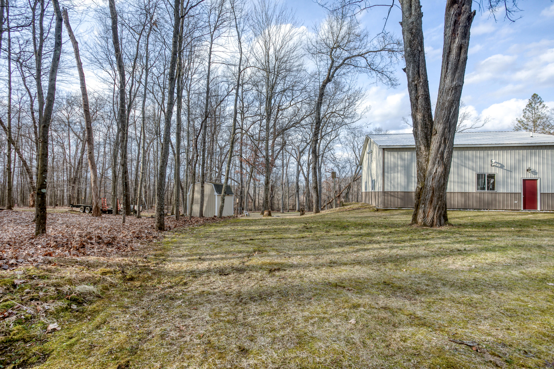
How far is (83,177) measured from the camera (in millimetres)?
30281

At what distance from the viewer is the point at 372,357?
175cm

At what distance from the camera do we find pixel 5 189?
28.3m

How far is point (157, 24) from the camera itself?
10.1 meters

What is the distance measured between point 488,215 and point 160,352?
13.2m

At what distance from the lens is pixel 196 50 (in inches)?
524

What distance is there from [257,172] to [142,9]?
13664 mm

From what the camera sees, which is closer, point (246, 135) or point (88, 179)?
point (246, 135)

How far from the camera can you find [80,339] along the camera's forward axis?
1.95 m

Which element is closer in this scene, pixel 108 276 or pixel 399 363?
pixel 399 363

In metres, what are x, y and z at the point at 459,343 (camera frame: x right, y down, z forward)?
(1.36, 1.18, 1.89)

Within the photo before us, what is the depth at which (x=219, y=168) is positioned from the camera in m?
27.2

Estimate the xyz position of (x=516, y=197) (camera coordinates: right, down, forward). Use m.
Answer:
(13.11, 0.73, 13.92)

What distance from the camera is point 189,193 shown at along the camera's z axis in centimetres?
1977

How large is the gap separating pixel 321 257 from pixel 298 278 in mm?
1218

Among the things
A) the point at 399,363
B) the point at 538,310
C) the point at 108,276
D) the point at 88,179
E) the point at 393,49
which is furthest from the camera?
the point at 88,179

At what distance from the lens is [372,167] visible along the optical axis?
1792cm

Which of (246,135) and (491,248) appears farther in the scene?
(246,135)

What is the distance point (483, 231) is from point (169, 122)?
951cm

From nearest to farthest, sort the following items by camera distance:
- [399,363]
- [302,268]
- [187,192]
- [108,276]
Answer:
[399,363], [108,276], [302,268], [187,192]

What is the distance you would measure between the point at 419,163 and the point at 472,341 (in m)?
6.33

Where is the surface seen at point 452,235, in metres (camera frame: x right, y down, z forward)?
(4.13, 1.19, 5.98)

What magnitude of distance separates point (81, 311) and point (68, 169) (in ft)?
119
